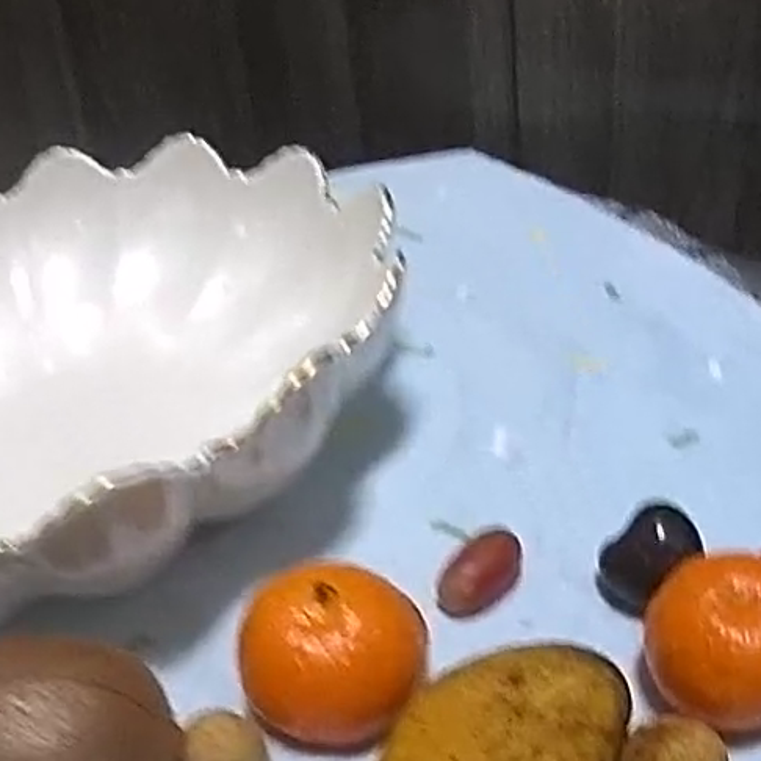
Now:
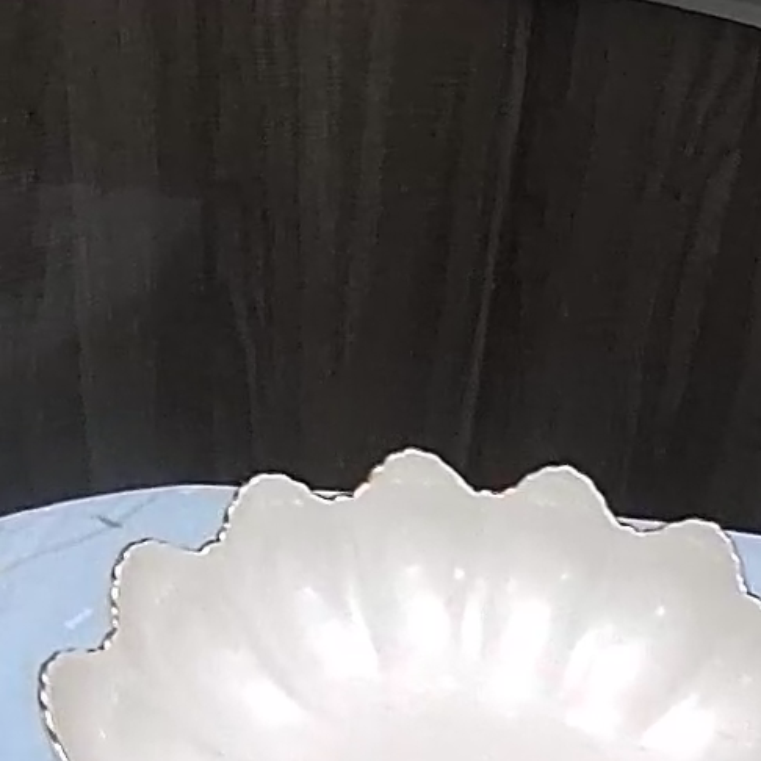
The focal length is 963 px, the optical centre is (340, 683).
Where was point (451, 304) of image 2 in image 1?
[45, 126]
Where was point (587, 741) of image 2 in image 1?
[134, 342]
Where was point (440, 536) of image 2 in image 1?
out of view
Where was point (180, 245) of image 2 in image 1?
out of view
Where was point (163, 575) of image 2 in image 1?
out of view
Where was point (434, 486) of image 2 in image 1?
out of view
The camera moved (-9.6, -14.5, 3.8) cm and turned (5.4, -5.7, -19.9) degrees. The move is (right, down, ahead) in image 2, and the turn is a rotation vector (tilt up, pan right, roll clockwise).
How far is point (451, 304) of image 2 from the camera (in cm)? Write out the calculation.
In image 1: (45, 126)
Lens distortion: too large to triangulate
Estimated depth ≈ 66.5 cm
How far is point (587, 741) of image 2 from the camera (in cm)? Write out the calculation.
In image 1: (134, 342)
Lens distortion: too large to triangulate
Estimated depth ≈ 36.1 cm
